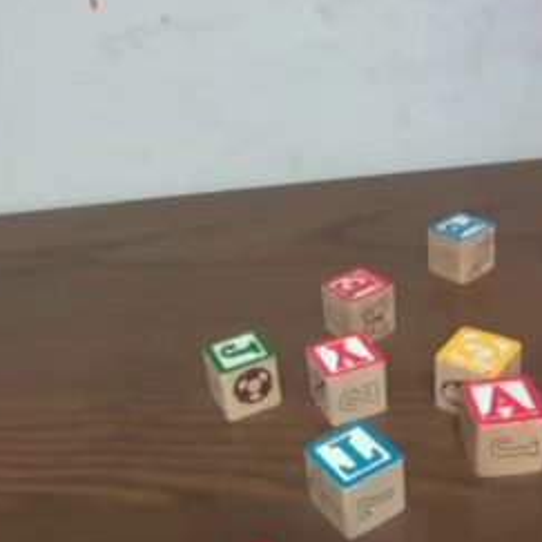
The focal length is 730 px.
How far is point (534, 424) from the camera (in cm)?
29.7
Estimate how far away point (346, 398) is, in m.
0.349
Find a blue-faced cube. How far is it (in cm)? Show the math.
Pixel: (460, 233)
Edges: (461, 213), (461, 282)
Size in pixels = 282 − 213 = 69 px
Actual size ≈ 4.3 cm
Distance = focal length × actual size / size in pixels = 730 × 4.3 / 69 = 45.5 cm
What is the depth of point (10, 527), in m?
0.336
